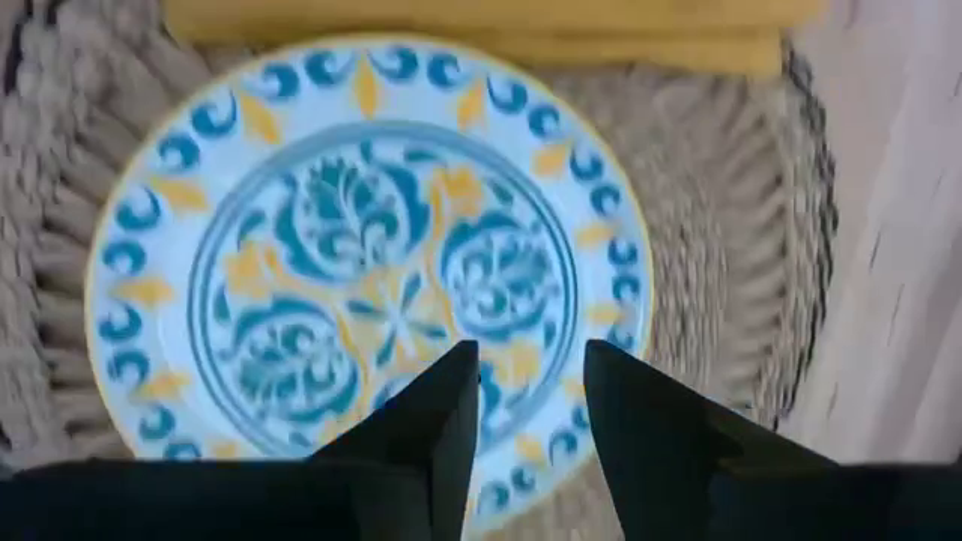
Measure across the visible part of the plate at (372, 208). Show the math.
Actual size ≈ 20.2 cm
Edges: (106, 207), (649, 329)
Size in the image = √((649 - 106)² + (329 - 207)²) = 557 px
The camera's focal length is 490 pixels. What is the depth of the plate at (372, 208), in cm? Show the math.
Distance = focal length · actual size / size in the image = 490 · 20.2 / 557 = 17.8 cm
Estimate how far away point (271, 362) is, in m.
0.187
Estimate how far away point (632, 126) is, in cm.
20.2
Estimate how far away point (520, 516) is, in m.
0.249
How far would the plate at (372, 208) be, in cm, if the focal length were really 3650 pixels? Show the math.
Distance = focal length · actual size / size in the image = 3650 · 20.2 / 557 = 132.4 cm
